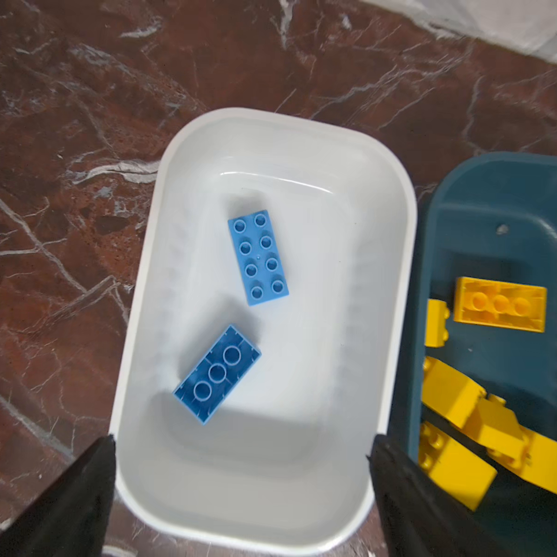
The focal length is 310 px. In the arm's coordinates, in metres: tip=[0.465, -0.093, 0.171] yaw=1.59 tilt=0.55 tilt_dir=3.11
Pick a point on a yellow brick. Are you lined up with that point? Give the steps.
Yellow brick: at (452, 393)
Where the gripper would land: (233, 368)
Offset right in the image ≈ 0.157 m
Offset up in the image ≈ -0.016 m
Image right, in the arm's axes = (cos(yaw), sin(yaw)) = (cos(1.59), sin(1.59)) = (-0.019, 1.000)
Image up, in the arm's axes = (-sin(yaw), cos(yaw)) = (-1.000, -0.019)
Move = offset right · image right + offset up · image up = 0.157 · (-0.019, 1.000) + (-0.016) · (-1.000, -0.019) = (0.013, 0.157) m
New position = tip + move = (0.465, -0.093) + (0.013, 0.157) = (0.478, 0.064) m
Distance to move = √(0.013² + 0.157²) = 0.158 m
Lined up (within 0.02 m)? 0.158 ≥ 0.02, so no
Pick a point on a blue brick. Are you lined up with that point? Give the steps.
Blue brick: at (220, 370)
Where the gripper would land: (233, 368)
Offset right in the image ≈ -0.009 m
Offset up in the image ≈ -0.001 m
Image right, in the arm's axes = (cos(yaw), sin(yaw)) = (cos(1.59), sin(1.59)) = (-0.019, 1.000)
Image up, in the arm's axes = (-sin(yaw), cos(yaw)) = (-1.000, -0.019)
Move = offset right · image right + offset up · image up = -0.009 · (-0.019, 1.000) + (-0.001) · (-1.000, -0.019) = (0.001, -0.009) m
New position = tip + move = (0.465, -0.093) + (0.001, -0.009) = (0.466, -0.102) m
Distance to move = √(0.001² + (-0.009)²) = 0.009 m
Lined up (within 0.02 m)? 0.009 < 0.02, so yes
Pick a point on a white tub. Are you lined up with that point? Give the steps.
White tub: at (257, 480)
Where the gripper would land: (233, 368)
Offset right in the image ≈ 0.018 m
Offset up in the image ≈ -0.078 m
Image right, in the arm's axes = (cos(yaw), sin(yaw)) = (cos(1.59), sin(1.59)) = (-0.019, 1.000)
Image up, in the arm's axes = (-sin(yaw), cos(yaw)) = (-1.000, -0.019)
Move = offset right · image right + offset up · image up = 0.018 · (-0.019, 1.000) + (-0.078) · (-1.000, -0.019) = (0.078, 0.019) m
New position = tip + move = (0.465, -0.093) + (0.078, 0.019) = (0.543, -0.074) m
Distance to move = √(0.078² + 0.019²) = 0.080 m
Lined up (within 0.02 m)? 0.080 ≥ 0.02, so no
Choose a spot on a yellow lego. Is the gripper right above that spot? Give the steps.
Yellow lego: at (489, 302)
Where the gripper would land: (233, 368)
Offset right in the image ≈ 0.195 m
Offset up in the image ≈ 0.044 m
Image right, in the arm's axes = (cos(yaw), sin(yaw)) = (cos(1.59), sin(1.59)) = (-0.019, 1.000)
Image up, in the arm's axes = (-sin(yaw), cos(yaw)) = (-1.000, -0.019)
Move = offset right · image right + offset up · image up = 0.195 · (-0.019, 1.000) + 0.044 · (-1.000, -0.019) = (-0.048, 0.194) m
New position = tip + move = (0.465, -0.093) + (-0.048, 0.194) = (0.417, 0.101) m
Distance to move = √((-0.048)² + 0.194²) = 0.200 m
Lined up (within 0.02 m)? 0.200 ≥ 0.02, so no
